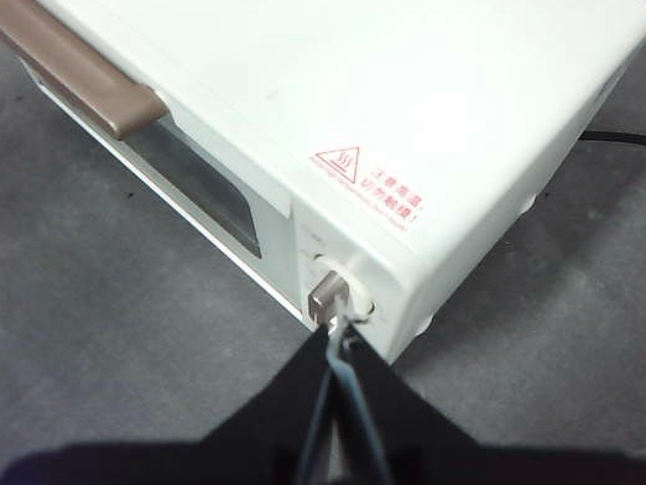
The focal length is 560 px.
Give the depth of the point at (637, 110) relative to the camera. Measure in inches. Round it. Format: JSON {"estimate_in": 20}
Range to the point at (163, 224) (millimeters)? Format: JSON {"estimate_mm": 441}
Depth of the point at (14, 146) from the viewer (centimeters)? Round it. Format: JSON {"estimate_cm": 47}
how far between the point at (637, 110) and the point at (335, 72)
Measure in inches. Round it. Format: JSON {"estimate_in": 15}
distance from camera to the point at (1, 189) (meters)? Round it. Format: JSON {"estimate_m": 0.45}
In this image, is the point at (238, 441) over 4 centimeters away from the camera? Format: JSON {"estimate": true}
